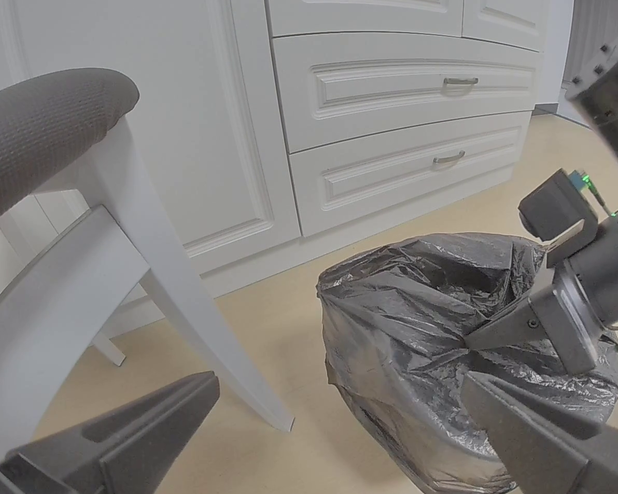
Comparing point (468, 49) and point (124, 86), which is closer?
point (124, 86)

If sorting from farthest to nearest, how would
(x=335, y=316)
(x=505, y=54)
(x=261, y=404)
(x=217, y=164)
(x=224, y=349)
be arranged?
(x=505, y=54) → (x=217, y=164) → (x=261, y=404) → (x=335, y=316) → (x=224, y=349)

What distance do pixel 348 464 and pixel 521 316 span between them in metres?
0.323

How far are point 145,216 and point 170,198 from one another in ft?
1.052

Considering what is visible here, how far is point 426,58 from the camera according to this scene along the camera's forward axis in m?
0.412

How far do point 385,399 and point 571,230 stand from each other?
167 millimetres

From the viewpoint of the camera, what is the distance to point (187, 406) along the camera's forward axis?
7.5 cm

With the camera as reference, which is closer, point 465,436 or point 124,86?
point 124,86

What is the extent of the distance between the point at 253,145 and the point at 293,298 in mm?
303

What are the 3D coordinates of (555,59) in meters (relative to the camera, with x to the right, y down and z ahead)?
(1.719, -1.365, 1.173)

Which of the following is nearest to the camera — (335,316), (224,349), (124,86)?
(124,86)

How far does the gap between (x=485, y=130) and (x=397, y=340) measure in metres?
0.684

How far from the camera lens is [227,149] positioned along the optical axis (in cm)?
39.5

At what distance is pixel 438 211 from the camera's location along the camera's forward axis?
2.295 ft

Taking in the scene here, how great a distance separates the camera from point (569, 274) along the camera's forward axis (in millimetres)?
104

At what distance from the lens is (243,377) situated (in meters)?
0.226

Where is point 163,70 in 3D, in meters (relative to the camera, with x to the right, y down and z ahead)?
(-0.197, -0.229, 0.294)

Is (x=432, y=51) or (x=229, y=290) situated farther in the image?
(x=229, y=290)

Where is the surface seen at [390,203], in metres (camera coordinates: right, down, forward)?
(0.189, -0.102, 0.602)

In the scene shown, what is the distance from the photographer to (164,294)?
142 millimetres

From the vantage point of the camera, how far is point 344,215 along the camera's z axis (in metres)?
0.568

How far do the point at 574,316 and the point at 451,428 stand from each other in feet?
0.335

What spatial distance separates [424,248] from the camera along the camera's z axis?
0.239 m
